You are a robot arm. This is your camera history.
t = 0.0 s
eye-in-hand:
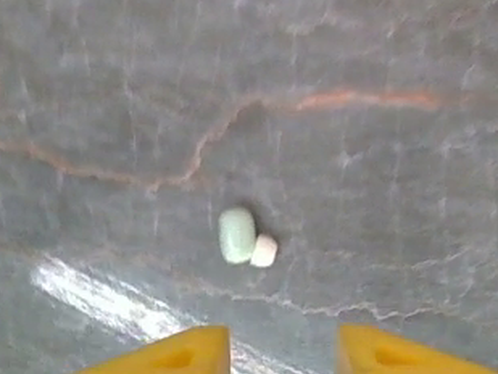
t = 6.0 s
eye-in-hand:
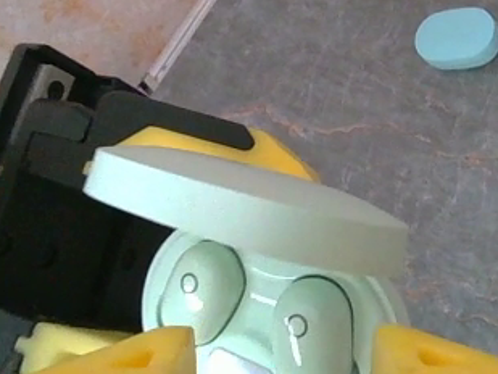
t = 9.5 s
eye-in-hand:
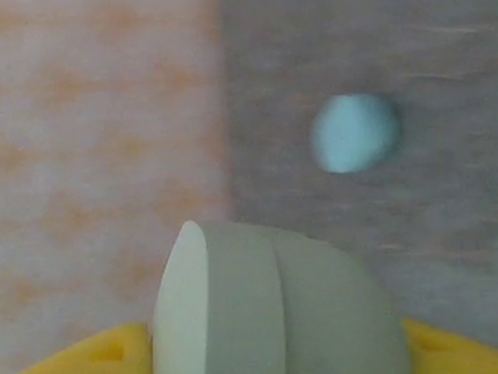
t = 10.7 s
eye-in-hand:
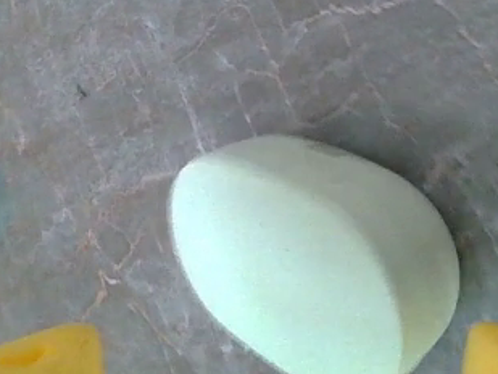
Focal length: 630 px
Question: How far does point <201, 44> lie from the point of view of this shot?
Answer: 15 cm

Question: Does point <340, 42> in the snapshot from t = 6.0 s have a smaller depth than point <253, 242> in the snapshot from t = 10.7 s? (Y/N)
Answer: N

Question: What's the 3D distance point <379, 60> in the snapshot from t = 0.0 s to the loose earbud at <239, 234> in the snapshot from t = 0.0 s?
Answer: 9 cm

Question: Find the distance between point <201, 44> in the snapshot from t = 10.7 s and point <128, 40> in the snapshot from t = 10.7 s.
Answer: 3 cm

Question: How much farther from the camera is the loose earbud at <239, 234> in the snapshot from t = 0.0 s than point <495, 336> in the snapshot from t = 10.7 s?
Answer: 17 cm

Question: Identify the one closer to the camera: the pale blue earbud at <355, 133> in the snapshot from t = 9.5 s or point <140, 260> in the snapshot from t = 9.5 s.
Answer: The pale blue earbud at <355, 133> in the snapshot from t = 9.5 s

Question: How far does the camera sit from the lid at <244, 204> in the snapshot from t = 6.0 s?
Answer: 9 cm

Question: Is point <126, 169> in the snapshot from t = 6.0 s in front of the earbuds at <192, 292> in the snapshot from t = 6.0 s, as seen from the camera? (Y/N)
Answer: Y

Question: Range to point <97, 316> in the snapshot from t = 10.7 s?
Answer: 24 cm

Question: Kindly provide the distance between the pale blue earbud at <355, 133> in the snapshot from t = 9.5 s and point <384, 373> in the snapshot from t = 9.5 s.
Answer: 32 cm

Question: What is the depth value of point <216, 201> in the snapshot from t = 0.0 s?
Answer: 26 cm

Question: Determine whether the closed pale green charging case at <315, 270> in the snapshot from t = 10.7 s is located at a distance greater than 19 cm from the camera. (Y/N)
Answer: N

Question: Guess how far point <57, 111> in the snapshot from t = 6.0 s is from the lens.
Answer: 15 cm

